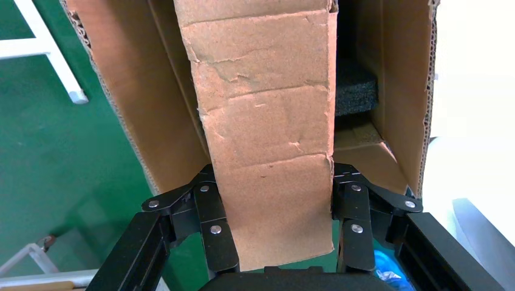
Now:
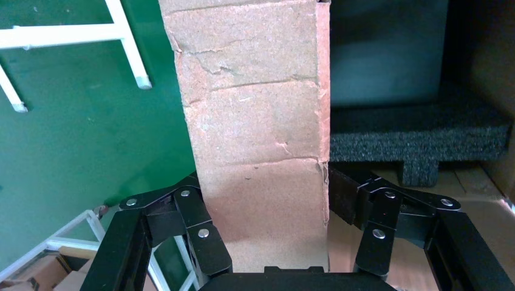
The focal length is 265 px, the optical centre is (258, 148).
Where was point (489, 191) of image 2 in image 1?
[373, 138]
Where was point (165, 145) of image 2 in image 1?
[110, 159]
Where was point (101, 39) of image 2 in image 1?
[22, 54]
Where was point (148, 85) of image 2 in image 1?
[84, 99]
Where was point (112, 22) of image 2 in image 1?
[33, 36]
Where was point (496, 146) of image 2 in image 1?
[368, 99]
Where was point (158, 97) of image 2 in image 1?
[96, 111]
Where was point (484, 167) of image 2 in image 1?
[372, 121]
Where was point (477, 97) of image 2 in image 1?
[358, 66]
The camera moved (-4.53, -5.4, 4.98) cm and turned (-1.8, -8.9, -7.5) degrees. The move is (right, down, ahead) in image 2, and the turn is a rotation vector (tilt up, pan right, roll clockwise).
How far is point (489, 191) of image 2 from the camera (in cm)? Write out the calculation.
Same point in image 1: (373, 138)
Lens distortion: small
Without the rotation = (373, 138) rotated by (1.8, 8.9, 7.5) degrees = (427, 148)
Parallax in x = 427 - 489 = -62 px
Pixels from centre = 427 - 258 = 169 px
Depth = (focal length × move right - pixels from centre × move ahead) / parallax = (265 × (-4.53) - 169 × 4.98) / (-62) = (-1200.45 - 841.62) / (-62) = -2042.07 / (-62) = 32.9 cm
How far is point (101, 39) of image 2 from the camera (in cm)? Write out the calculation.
Same point in image 1: (22, 54)
Lens distortion: small
Without the rotation = (22, 54) rotated by (1.8, 8.9, 7.5) degrees = (98, 31)
Parallax in y = 31 - 39 = -8 px, too small to triangulate
Estimated depth ≈ 100.3 cm
